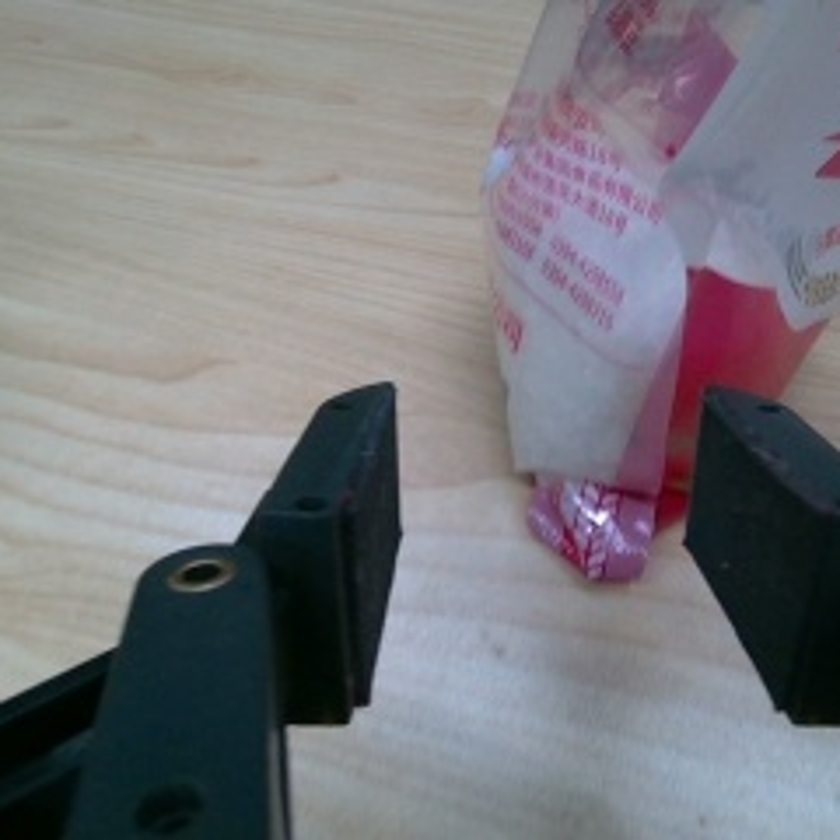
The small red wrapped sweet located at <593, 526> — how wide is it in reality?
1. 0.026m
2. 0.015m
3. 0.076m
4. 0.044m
1
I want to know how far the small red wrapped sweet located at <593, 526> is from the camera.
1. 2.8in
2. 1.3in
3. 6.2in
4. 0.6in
3
